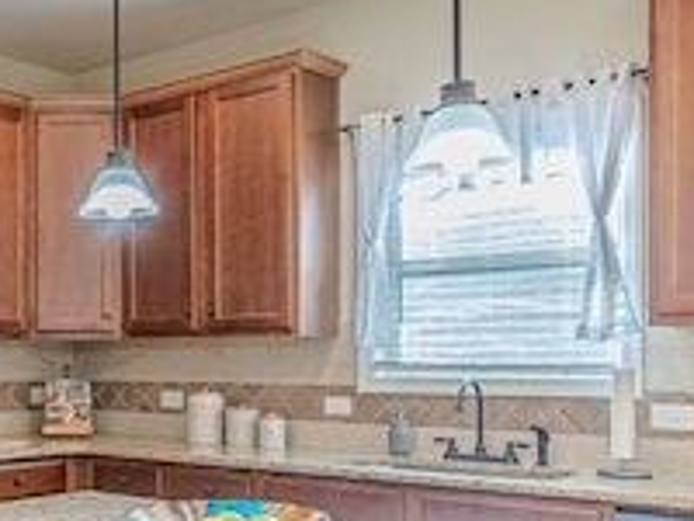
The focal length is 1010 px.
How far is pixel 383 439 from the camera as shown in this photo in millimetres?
4279

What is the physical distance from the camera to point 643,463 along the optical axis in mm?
3807

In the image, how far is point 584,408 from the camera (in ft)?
13.0

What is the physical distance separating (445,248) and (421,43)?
2.66 ft

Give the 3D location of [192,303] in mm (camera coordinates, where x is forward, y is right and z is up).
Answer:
(4421, -667, -184)

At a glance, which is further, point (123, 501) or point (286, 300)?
point (286, 300)

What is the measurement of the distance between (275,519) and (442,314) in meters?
2.41

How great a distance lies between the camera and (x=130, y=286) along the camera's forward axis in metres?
4.63

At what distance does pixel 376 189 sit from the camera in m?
4.38

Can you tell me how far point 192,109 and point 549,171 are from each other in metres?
1.44

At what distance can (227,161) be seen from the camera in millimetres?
4364

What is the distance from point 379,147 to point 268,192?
47 cm

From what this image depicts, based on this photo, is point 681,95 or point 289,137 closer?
point 681,95

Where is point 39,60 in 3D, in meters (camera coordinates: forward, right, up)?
(5.09, -1.55, 1.03)

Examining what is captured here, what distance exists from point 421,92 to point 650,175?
107 cm

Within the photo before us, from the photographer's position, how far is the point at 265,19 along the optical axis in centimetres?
473

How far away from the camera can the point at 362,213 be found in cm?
442

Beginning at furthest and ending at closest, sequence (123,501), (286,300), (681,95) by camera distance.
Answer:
(286,300) → (681,95) → (123,501)

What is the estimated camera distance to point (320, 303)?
4.35 metres

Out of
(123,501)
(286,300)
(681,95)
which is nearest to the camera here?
(123,501)

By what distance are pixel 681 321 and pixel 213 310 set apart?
1.76 m

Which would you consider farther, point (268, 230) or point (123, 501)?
point (268, 230)

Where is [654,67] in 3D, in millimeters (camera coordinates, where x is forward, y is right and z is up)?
(3576, 868, 566)
